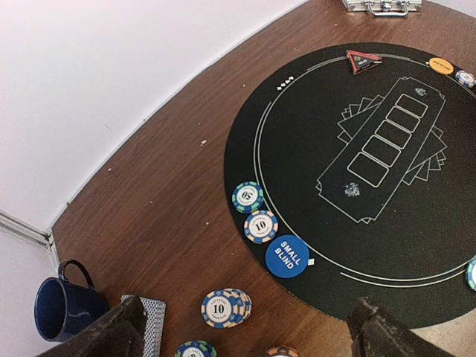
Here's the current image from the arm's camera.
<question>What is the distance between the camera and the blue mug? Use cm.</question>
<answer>22.9</answer>
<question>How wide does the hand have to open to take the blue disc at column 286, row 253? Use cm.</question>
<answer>4.8</answer>
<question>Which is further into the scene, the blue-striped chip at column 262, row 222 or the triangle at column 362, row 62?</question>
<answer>triangle</answer>
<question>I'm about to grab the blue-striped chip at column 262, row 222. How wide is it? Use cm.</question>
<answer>4.0</answer>
